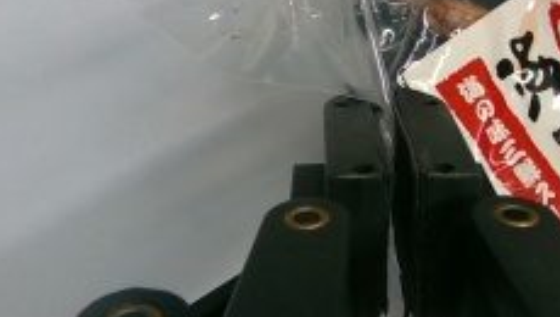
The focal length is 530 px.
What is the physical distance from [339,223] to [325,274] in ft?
0.037

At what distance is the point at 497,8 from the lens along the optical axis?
0.371 ft

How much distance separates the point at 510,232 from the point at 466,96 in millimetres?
41

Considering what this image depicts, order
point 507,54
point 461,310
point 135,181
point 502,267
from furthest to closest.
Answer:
point 135,181 → point 507,54 → point 461,310 → point 502,267

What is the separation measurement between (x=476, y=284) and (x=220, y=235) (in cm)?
7.0

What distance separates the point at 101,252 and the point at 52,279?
11 millimetres

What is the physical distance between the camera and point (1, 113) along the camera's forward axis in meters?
0.130

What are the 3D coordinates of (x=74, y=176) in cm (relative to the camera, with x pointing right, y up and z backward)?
(-4.6, -0.4, -12.7)

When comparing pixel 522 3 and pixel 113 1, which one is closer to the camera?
pixel 522 3

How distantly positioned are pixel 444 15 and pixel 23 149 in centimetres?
10.0

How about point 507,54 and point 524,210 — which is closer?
point 524,210

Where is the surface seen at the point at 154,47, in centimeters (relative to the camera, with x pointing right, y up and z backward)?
(-3.3, 2.9, -14.5)

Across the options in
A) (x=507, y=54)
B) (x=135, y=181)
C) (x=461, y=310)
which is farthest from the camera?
(x=135, y=181)

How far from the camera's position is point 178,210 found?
0.131 metres

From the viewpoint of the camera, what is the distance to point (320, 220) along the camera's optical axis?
77 millimetres

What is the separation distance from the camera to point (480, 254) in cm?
7.0

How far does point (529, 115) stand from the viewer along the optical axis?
0.348ft

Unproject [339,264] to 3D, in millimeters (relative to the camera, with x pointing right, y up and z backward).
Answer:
(8, -13, -66)

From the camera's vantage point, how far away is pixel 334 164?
8.7 cm

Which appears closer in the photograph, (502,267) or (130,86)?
(502,267)

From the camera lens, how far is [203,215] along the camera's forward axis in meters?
0.132

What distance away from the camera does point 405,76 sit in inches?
4.19

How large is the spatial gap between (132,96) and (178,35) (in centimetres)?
2.0
